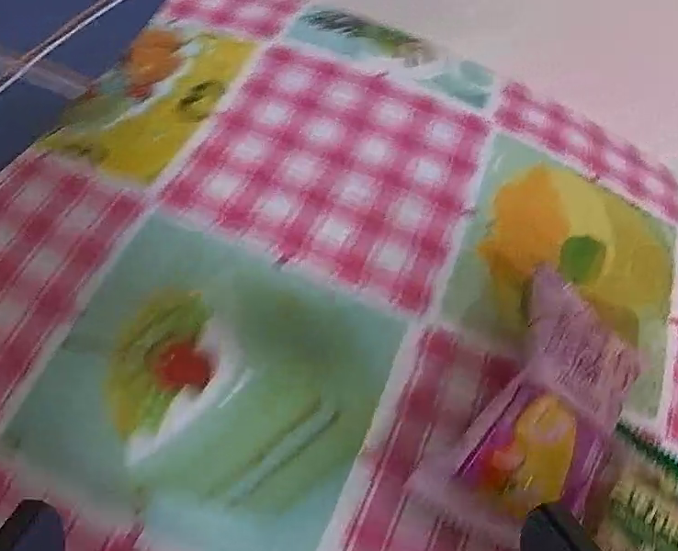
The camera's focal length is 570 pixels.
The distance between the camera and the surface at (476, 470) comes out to 16.1 cm.
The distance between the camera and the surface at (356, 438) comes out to 18.6 cm.
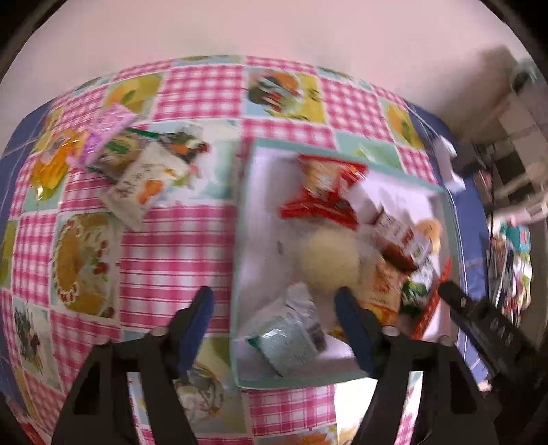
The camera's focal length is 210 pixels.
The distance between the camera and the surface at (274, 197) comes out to 20.6 cm.
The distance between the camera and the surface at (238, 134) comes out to 22.3 cm.
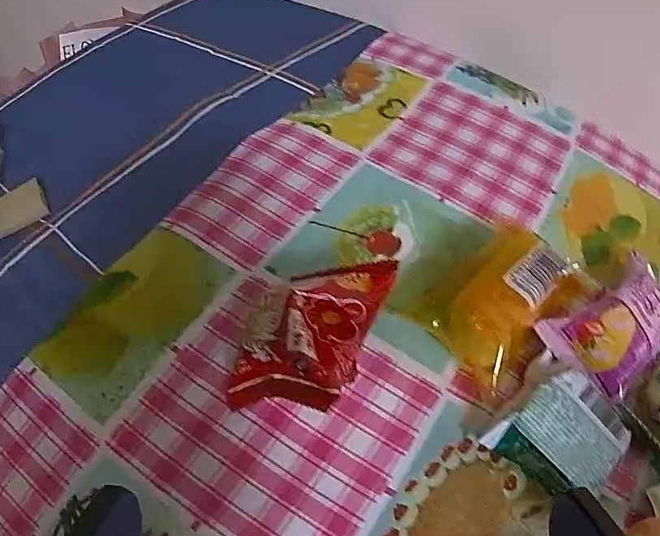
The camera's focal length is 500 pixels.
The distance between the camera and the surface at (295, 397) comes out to 19.7 cm.
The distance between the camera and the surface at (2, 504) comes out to 18.2 cm.
